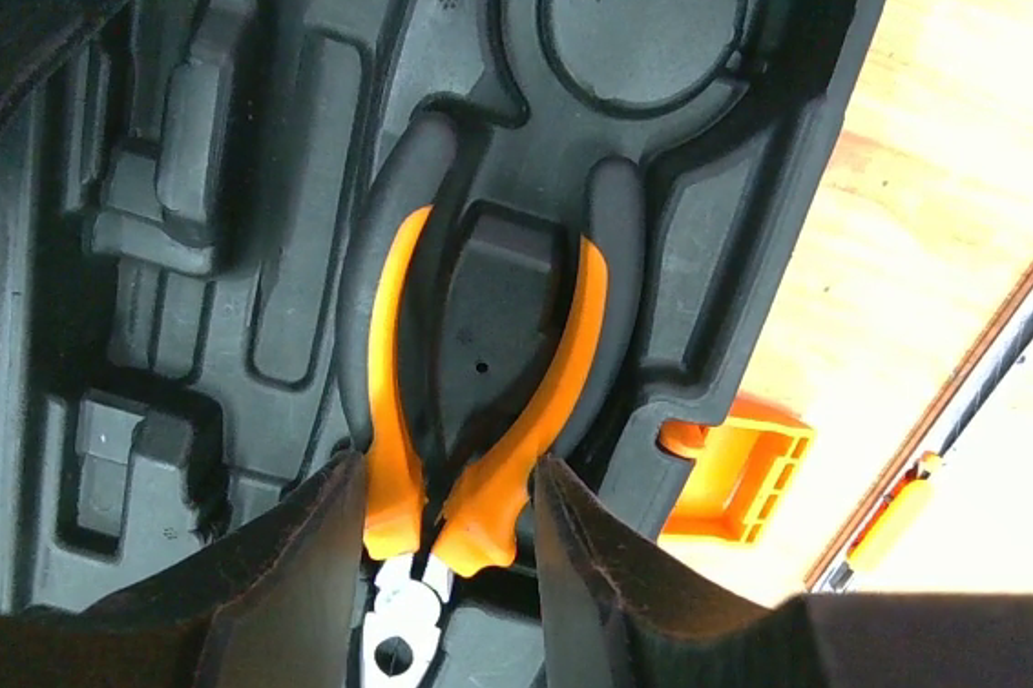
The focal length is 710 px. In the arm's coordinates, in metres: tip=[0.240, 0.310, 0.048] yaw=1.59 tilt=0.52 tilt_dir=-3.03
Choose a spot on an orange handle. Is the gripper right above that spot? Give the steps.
Orange handle: pixel (488, 499)
Going straight down, the gripper lands at: (454, 450)
Offset right in the picture ≈ 0.008 m
Offset up in the picture ≈ -0.008 m
Picture right, in the arm's axes = (cos(yaw), sin(yaw)) = (cos(1.59), sin(1.59)) = (-0.019, 1.000)
Picture up, in the arm's axes = (-sin(yaw), cos(yaw)) = (-1.000, -0.019)
Move = offset right * picture right + offset up * picture up = 0.008 * (-0.019, 1.000) + (-0.008) * (-1.000, -0.019) = (0.008, 0.008) m
Goal = tip + move = (0.240, 0.310) + (0.008, 0.008) = (0.248, 0.318) m
Distance to move = sqrt(0.008^2 + 0.008^2) = 0.011 m
Lined up (within 0.02 m)? 0.011 < 0.02, so yes
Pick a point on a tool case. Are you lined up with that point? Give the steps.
Tool case: pixel (123, 393)
Going straight down, the gripper lands at: (454, 450)
Offset right in the picture ≈ -0.078 m
Offset up in the picture ≈ 0.010 m
Picture right, in the arm's axes = (cos(yaw), sin(yaw)) = (cos(1.59), sin(1.59)) = (-0.019, 1.000)
Picture up, in the arm's axes = (-sin(yaw), cos(yaw)) = (-1.000, -0.019)
Move = offset right * picture right + offset up * picture up = -0.078 * (-0.019, 1.000) + 0.010 * (-1.000, -0.019) = (-0.009, -0.078) m
Goal = tip + move = (0.240, 0.310) + (-0.009, -0.078) = (0.231, 0.232) m
Distance to move = sqrt((-0.009)^2 + (-0.078)^2) = 0.079 m
Lined up (within 0.02 m)? 0.079 >= 0.02, so no
